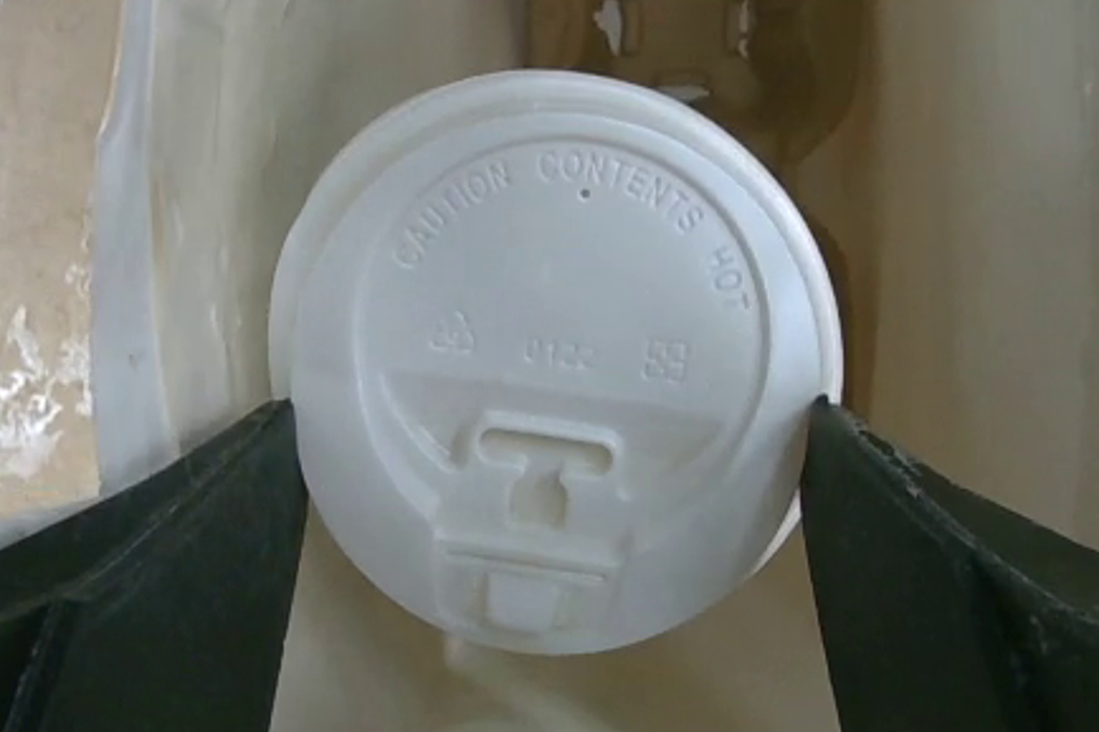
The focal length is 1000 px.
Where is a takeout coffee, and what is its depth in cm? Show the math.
Position in the image: (558, 378)
Endpoints: (463, 82), (656, 634)
Apparent span = √((656 - 463)² + (634 - 82)²) = 585 px
Real span ≈ 8.2 cm
Depth = focal length · real span / apparent span = 1000 · 8.2 / 585 = 14.0 cm
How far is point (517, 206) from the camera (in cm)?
14.0
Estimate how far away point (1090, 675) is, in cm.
6.6
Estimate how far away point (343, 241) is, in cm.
13.9
